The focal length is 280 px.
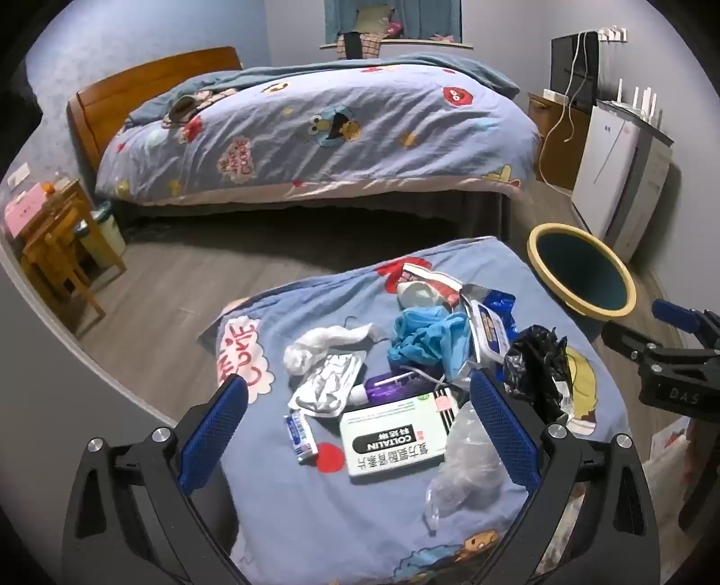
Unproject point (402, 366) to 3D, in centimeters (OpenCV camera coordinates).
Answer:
(4.8, 8.0, 30.8)

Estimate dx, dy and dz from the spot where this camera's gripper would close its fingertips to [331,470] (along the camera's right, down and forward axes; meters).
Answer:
(-0.029, 0.143, 0.114)

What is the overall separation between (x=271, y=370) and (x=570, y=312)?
18.02 inches

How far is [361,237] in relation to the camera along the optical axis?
90.4 centimetres

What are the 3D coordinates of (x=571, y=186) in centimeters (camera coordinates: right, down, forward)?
(122.5, -64.3, 116.7)

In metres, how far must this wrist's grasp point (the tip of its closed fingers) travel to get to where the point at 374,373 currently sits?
0.209

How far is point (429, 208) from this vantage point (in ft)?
2.231

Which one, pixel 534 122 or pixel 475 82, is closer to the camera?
pixel 475 82

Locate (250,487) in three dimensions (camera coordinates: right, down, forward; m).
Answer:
(-0.118, 0.205, 0.230)

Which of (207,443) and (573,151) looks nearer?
(207,443)

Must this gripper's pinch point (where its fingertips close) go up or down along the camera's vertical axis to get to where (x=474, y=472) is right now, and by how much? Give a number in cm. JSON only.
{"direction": "down", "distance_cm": 12.1}

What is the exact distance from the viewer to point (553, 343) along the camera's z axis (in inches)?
10.00

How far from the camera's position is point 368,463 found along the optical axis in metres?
0.239

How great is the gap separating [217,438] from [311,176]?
72.0cm

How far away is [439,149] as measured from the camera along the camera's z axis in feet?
1.724

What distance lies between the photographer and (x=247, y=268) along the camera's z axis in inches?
33.17

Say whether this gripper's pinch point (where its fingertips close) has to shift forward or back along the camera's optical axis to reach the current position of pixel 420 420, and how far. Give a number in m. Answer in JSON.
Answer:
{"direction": "forward", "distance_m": 0.136}

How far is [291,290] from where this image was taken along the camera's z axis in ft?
1.356

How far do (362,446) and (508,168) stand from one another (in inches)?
20.88

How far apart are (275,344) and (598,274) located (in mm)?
670

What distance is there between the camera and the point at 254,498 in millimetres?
222

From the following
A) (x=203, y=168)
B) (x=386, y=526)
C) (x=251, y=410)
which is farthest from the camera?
(x=203, y=168)

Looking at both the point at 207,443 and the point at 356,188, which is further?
the point at 356,188

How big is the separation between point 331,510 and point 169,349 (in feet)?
2.199

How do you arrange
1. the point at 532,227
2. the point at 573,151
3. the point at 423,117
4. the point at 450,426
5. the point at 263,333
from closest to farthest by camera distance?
the point at 450,426 → the point at 263,333 → the point at 423,117 → the point at 532,227 → the point at 573,151

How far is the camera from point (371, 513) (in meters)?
0.214

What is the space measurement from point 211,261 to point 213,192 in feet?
0.811
